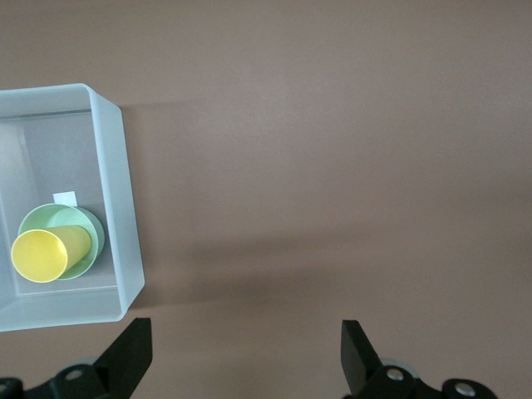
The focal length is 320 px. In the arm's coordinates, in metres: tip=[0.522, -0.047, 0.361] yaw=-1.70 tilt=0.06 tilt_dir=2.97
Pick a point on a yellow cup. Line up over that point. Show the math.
Yellow cup: at (43, 253)
Where the gripper would land: (263, 208)
Error right in the picture ≈ -0.309 m
Error up in the picture ≈ -0.044 m
Picture right, in the arm's axes = (cos(yaw), sin(yaw)) = (cos(-1.70), sin(-1.70)) = (-0.129, -0.992)
Picture up, in the arm's axes = (-sin(yaw), cos(yaw)) = (0.992, -0.129)
Move = error right × picture right + error up × picture up = -0.309 × (-0.129, -0.992) + (-0.044) × (0.992, -0.129) = (-0.004, 0.312) m
Target = tip + move = (0.522, -0.047) + (-0.004, 0.312) = (0.518, 0.265) m
Length of the move = √((-0.004)² + 0.312²) = 0.312 m
Lined up to begin with (within 0.02 m)? 0.312 ≥ 0.02, so no
